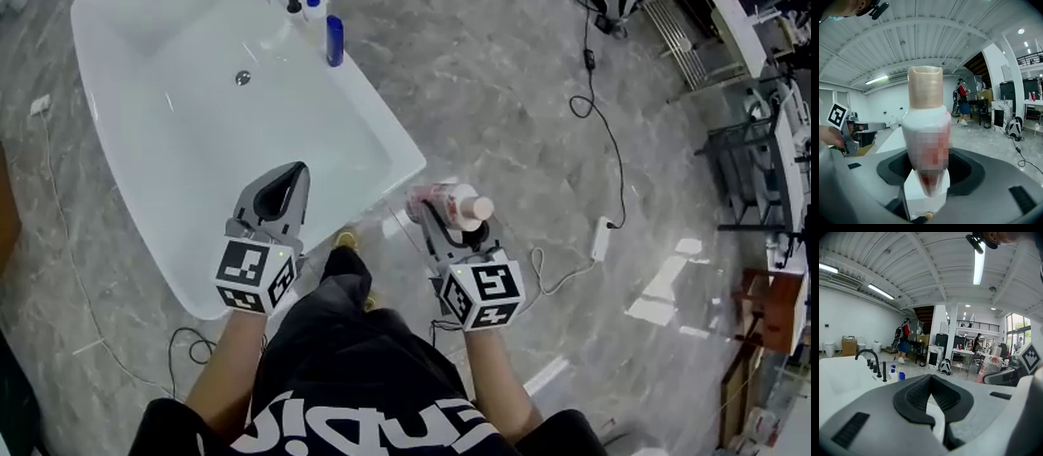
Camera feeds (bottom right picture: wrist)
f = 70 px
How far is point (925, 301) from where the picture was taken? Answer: 281.6 centimeters
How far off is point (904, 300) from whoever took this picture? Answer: 290.7 centimeters
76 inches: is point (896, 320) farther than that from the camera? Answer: Yep
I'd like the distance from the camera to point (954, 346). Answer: 265.6 centimeters
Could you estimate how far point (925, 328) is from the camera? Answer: 503.8 centimeters
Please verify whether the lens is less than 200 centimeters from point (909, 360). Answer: Nope
